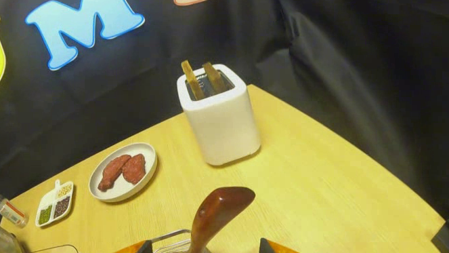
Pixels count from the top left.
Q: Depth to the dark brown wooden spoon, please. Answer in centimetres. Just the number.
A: 15.0
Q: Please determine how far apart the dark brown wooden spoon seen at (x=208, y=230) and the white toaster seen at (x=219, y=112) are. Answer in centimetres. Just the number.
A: 24.1
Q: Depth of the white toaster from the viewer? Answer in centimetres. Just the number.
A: 34.4
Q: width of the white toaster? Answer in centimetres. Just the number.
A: 11.0
